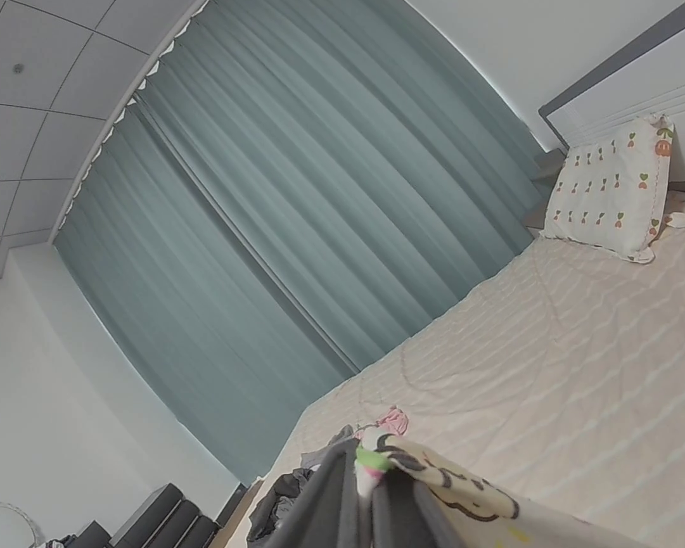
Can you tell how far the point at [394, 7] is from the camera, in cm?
152.3 cm or so.
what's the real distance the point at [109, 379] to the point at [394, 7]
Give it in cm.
330.5 cm
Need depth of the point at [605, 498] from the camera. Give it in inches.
I'd say 12.7 in.
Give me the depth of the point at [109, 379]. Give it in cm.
That's 227.6 cm.
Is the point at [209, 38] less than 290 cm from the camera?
Yep.
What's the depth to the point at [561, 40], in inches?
Approximately 30.1 in.
